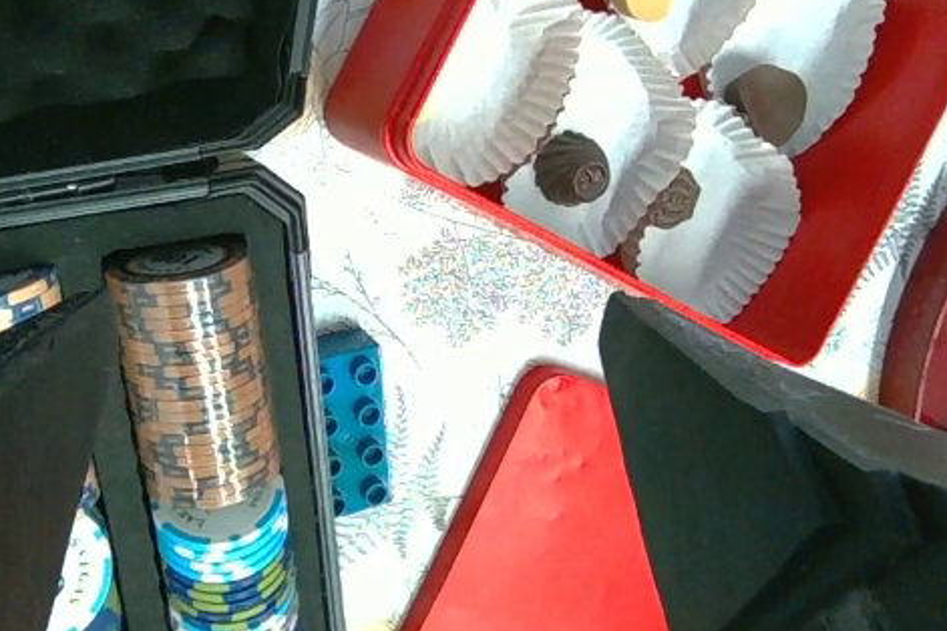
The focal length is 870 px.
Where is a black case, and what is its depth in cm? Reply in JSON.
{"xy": [300, 260], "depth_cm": 25.0}
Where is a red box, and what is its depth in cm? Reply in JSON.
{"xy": [921, 139], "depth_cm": 32.4}
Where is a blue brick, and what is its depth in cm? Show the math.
Position in the image: (350, 421)
Endpoints: (347, 328), (363, 512)
Apparent span = √((363 - 347)² + (512 - 328)²) = 185 px
Real span ≈ 6.8 cm
Depth = focal length · real span / apparent span = 870 · 6.8 / 185 = 32.0 cm
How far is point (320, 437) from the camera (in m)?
0.264
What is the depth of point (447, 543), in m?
0.357
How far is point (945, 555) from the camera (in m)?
0.063
